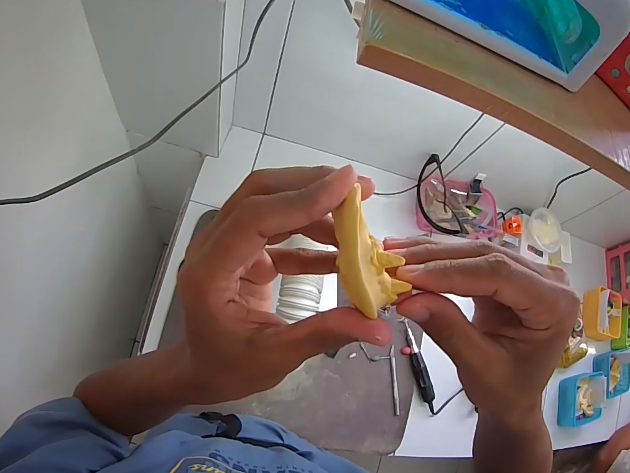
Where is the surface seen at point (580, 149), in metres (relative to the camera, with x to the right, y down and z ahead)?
(0.177, -0.052, 0.203)

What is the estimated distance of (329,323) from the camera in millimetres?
161

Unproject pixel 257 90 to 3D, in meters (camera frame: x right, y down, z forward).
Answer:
(-0.110, -0.281, 0.698)

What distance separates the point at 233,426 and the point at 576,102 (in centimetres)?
51.8

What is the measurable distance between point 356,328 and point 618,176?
0.757 ft

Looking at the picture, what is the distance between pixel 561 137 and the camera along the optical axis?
200 mm

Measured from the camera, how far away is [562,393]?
752 millimetres

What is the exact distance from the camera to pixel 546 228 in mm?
752

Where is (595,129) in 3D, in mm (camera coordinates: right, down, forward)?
(200, -68, 208)

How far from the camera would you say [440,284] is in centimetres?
15.9

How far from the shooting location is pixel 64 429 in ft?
0.794

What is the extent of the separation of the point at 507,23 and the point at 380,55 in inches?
4.26

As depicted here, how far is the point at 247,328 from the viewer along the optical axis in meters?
0.170

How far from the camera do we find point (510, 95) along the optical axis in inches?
7.41

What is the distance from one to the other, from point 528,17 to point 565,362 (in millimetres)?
856

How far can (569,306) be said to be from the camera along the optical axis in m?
0.146
